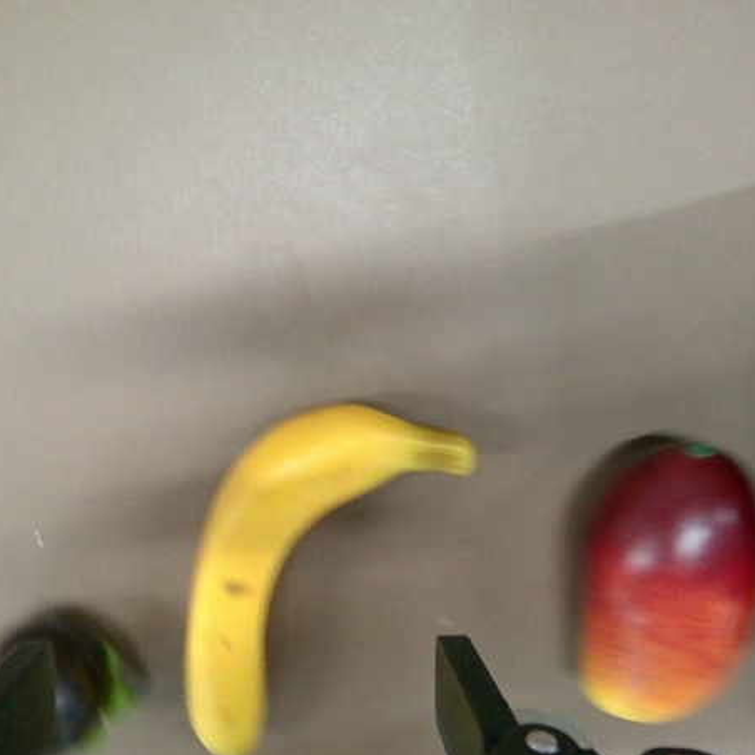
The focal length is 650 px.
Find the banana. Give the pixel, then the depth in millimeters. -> <269, 560>, 262 mm
